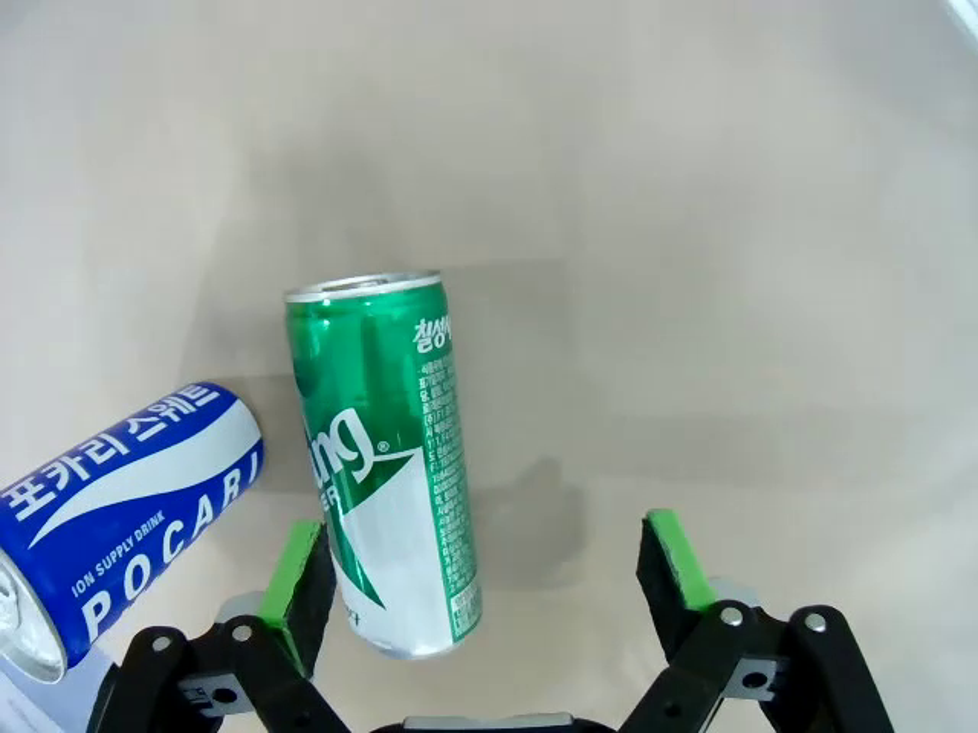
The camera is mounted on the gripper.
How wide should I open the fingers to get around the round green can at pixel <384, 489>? 4.8cm.
